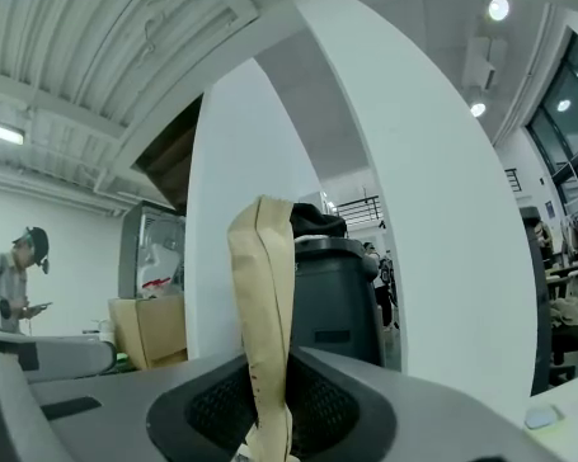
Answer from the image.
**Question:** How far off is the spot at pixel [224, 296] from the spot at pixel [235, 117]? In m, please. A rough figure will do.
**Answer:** 1.31

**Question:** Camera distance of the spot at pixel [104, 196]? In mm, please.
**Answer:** 1916

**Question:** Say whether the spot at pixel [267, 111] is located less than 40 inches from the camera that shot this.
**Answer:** No

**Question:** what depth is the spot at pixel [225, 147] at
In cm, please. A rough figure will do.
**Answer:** 117

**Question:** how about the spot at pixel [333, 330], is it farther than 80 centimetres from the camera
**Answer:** No

